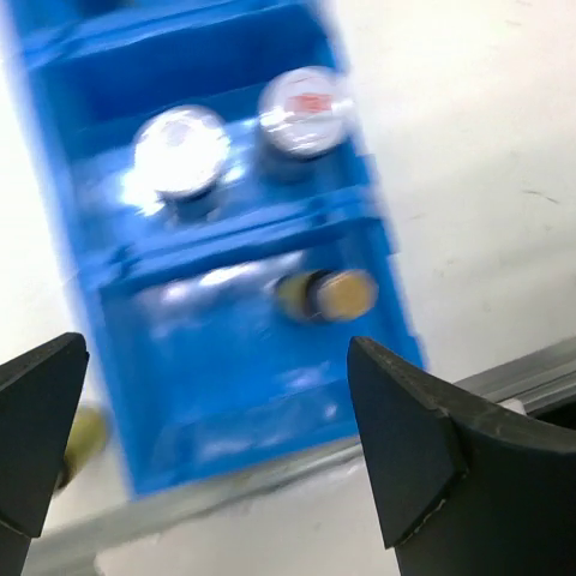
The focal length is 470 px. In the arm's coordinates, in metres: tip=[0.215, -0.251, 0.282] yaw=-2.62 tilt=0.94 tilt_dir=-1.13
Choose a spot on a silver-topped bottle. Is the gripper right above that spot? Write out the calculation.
Silver-topped bottle: at (305, 107)
Spot straight below the gripper: (193, 326)
Error right in the picture ≈ 0.074 m
Error up in the picture ≈ 0.155 m
Picture right, in the arm's axes = (cos(yaw), sin(yaw)) = (cos(-2.62), sin(-2.62)) = (-0.867, -0.498)
Picture up, in the arm's axes = (-sin(yaw), cos(yaw)) = (0.498, -0.867)
Move = error right * picture right + error up * picture up = 0.074 * (-0.867, -0.498) + 0.155 * (0.498, -0.867) = (0.013, -0.171) m
Goal = tip + move = (0.215, -0.251) + (0.013, -0.171) = (0.228, -0.422) m
Distance to move = sqrt(0.013^2 + (-0.171)^2) = 0.171 m
Lined up (within 0.02 m)? 0.171 >= 0.02, so no
